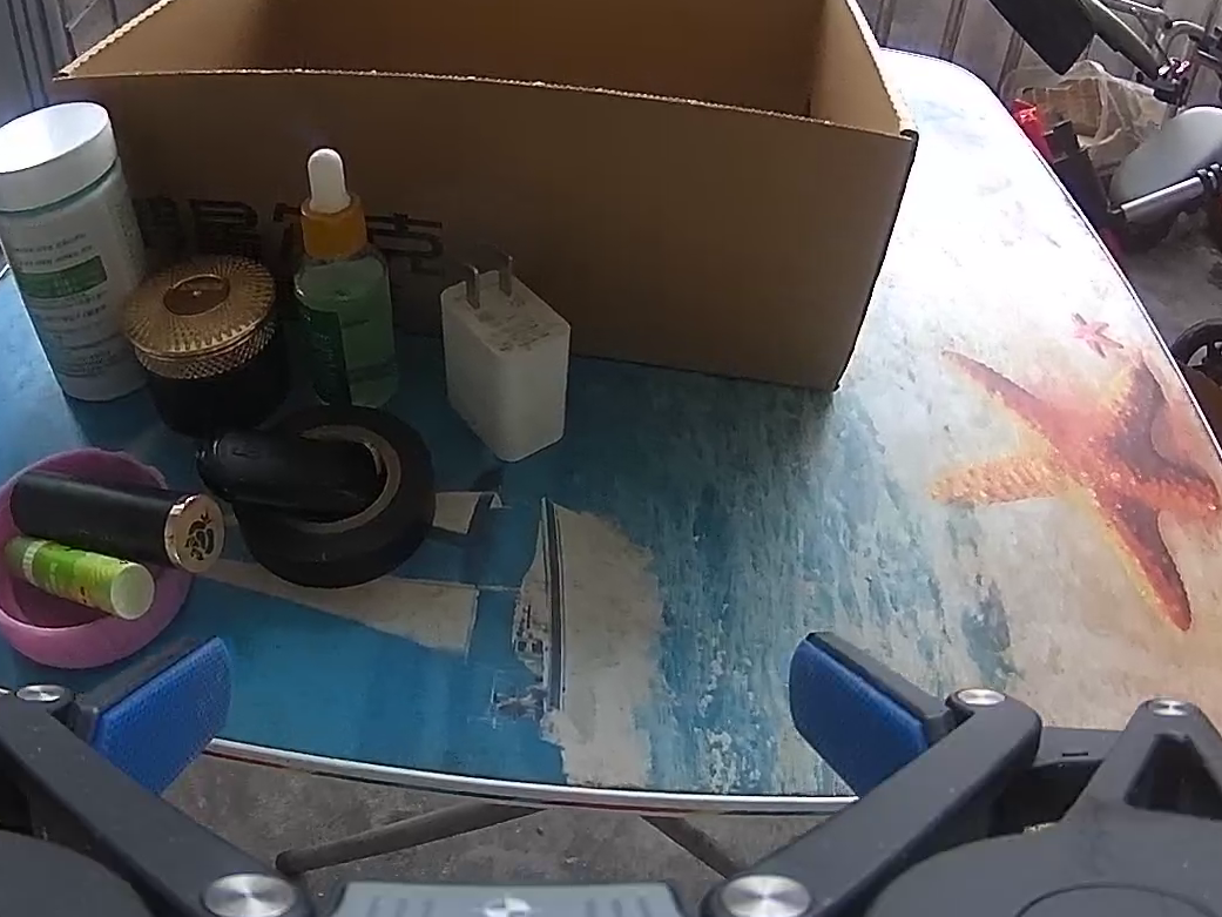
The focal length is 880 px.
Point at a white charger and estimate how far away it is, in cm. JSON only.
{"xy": [505, 352], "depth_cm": 26.6}
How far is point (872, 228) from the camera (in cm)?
26.6
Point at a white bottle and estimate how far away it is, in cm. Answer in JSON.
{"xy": [60, 244], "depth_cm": 26.5}
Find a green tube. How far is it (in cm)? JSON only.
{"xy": [78, 570], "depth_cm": 22.2}
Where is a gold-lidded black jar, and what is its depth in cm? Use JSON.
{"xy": [204, 335], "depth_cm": 27.9}
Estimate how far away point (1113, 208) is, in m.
0.850
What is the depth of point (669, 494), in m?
0.289
